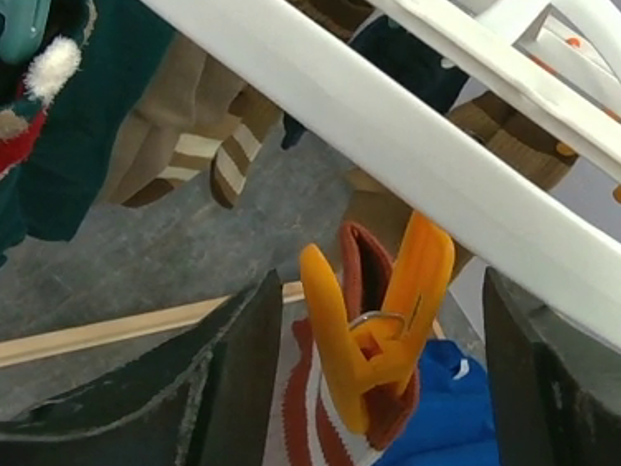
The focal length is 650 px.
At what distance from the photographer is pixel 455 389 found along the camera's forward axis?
787 millimetres

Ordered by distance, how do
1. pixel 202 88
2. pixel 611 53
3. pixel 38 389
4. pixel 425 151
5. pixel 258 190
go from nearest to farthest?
pixel 425 151 < pixel 611 53 < pixel 202 88 < pixel 38 389 < pixel 258 190

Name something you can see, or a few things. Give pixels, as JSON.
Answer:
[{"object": "orange clip", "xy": [417, 286]}, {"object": "rust-white striped cuff", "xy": [294, 443]}]

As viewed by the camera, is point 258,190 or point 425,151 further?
point 258,190

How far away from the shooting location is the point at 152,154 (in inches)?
20.26

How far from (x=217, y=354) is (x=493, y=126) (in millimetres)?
489

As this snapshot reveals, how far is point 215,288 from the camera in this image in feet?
2.391

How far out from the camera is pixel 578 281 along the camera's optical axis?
11.4 cm

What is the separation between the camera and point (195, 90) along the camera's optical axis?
45.6 cm

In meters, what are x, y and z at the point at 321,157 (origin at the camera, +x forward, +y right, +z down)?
(0.901, 0.017, -0.105)

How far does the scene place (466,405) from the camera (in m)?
0.781

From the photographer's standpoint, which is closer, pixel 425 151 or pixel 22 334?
pixel 425 151

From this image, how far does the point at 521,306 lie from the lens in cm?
11.0

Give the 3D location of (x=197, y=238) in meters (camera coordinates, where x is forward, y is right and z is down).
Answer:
(0.747, -0.124, 0.006)

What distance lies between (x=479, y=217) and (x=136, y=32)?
0.247 meters

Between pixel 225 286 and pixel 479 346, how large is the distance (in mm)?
646

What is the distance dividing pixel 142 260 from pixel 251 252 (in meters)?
0.128

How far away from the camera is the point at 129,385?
86mm
